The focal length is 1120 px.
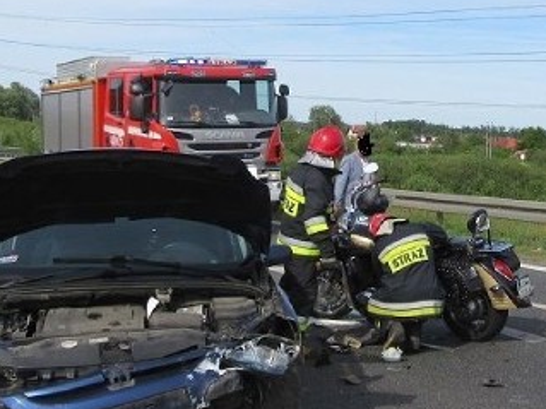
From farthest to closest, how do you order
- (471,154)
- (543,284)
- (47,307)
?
(471,154), (543,284), (47,307)

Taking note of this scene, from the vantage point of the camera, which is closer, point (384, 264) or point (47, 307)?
point (47, 307)

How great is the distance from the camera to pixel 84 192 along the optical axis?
6014mm

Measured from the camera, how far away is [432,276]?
27.2 ft

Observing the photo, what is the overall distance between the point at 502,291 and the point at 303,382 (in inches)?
77.9

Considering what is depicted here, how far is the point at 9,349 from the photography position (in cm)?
502

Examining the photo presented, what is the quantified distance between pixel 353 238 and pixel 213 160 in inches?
119

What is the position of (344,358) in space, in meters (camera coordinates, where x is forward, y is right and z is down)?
(8.41, 0.54, 1.15)

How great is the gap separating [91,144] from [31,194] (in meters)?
17.8

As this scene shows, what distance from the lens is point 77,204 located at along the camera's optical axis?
6.08m

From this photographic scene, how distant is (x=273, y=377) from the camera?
509cm

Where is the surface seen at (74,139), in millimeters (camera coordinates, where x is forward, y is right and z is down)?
(25461, -4379, -1466)

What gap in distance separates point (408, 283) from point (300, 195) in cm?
104

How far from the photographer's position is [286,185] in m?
8.28

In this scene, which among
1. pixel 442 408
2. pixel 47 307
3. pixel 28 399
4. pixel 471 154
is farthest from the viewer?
pixel 471 154

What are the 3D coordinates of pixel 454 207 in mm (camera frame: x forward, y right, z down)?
(19036, 3118, 66)

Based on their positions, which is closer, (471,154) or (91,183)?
(91,183)

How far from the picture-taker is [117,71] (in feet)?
72.2

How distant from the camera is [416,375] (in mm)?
7848

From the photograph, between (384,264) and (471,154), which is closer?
(384,264)

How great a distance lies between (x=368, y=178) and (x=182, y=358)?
4.89 m

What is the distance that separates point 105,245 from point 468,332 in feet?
12.9

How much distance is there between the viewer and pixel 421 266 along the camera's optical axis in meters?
8.29
